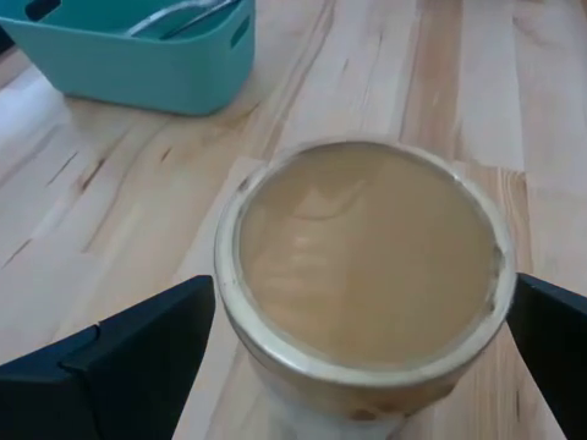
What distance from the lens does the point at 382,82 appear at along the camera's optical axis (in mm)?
291

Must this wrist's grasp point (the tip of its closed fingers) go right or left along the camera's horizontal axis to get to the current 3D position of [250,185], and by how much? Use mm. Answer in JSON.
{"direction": "left", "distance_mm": 29}

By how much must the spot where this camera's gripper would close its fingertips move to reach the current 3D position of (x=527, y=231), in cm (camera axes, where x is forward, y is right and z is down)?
(9.7, 10.8, -1.4)

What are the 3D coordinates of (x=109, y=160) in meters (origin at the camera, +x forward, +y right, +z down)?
(0.257, -0.114, -0.037)

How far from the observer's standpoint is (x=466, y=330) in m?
0.07

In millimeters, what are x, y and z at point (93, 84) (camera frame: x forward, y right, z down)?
(272, -131, -89)

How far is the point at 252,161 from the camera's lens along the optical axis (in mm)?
249

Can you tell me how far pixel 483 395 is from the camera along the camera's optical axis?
15.8 cm

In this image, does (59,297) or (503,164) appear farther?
(503,164)

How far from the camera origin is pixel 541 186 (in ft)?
0.73

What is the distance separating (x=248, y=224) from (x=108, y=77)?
8.90 inches

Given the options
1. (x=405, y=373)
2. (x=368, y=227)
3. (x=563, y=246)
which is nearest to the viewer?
(x=405, y=373)

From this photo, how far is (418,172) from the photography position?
88mm

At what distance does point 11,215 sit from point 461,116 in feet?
0.93

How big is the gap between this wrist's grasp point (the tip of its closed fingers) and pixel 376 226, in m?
0.03

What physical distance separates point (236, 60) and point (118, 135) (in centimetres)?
9.2

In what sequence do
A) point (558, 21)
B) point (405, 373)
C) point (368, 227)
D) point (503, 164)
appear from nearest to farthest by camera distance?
point (405, 373), point (368, 227), point (503, 164), point (558, 21)

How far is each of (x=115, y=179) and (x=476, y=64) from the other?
0.27 meters

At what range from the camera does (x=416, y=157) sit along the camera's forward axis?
0.09 metres

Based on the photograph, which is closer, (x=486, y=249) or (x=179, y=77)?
(x=486, y=249)

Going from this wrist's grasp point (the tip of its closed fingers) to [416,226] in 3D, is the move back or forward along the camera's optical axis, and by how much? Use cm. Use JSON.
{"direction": "back", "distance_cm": 2.2}

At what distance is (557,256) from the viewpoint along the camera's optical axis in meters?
0.19

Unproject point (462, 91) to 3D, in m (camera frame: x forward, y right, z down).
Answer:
(0.280, 0.124, -0.095)

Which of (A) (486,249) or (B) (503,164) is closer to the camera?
(A) (486,249)

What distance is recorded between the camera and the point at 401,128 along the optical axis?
25.9 cm

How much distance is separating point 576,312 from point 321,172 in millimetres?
62

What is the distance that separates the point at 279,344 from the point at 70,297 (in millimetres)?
171
